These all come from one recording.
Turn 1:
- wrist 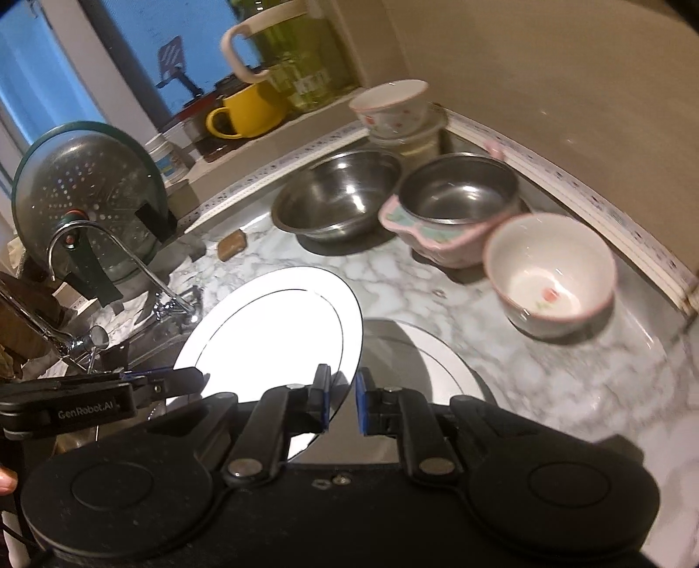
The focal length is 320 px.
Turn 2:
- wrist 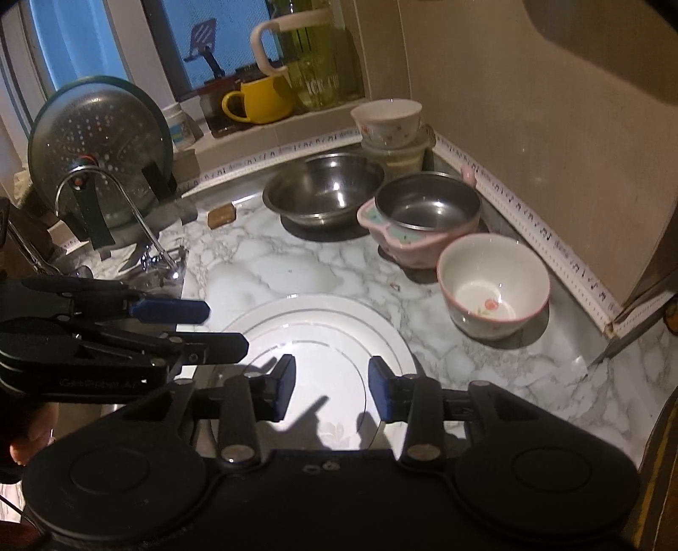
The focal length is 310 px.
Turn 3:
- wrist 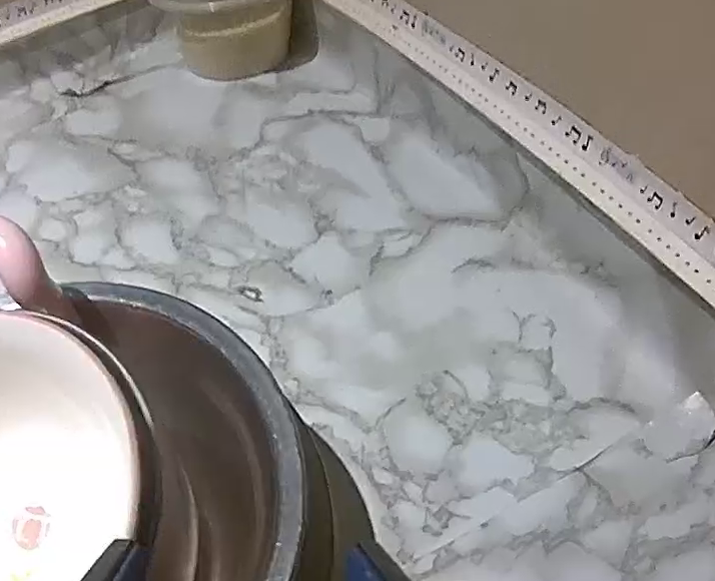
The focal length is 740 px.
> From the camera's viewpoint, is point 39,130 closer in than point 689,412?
Nope.
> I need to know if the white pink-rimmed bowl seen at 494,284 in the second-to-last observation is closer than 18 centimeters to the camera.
Nope.
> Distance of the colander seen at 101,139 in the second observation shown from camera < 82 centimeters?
Yep.
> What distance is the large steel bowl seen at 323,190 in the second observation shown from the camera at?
About 50.5 centimeters.
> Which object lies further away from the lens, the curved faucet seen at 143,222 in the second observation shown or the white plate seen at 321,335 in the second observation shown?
The curved faucet.
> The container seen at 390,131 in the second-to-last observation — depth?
About 41.0 centimeters.
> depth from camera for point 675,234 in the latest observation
About 31.2 centimeters.
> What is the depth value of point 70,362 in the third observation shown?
About 18.9 centimeters.
